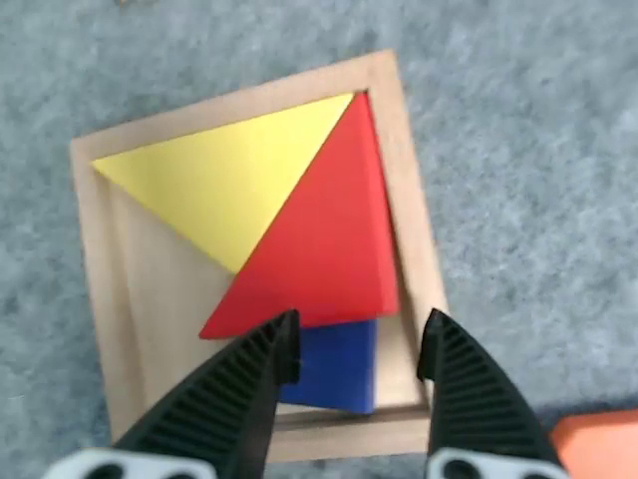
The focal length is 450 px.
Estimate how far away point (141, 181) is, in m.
0.16
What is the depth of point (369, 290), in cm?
13.6
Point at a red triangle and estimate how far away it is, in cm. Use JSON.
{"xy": [322, 261], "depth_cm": 14.0}
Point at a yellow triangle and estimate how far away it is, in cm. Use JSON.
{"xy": [217, 184], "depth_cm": 15.2}
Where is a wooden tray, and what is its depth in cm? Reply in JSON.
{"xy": [156, 288], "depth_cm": 16.3}
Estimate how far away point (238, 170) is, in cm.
15.0
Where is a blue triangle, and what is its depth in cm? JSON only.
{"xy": [337, 353], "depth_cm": 14.0}
